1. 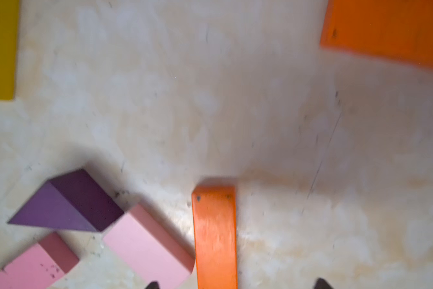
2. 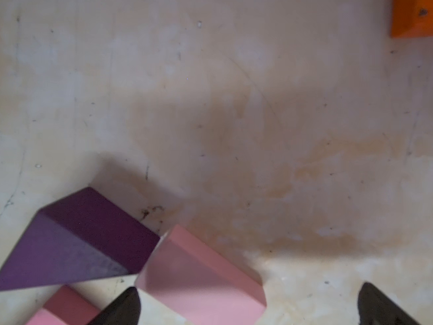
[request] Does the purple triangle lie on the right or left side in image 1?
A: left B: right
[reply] A
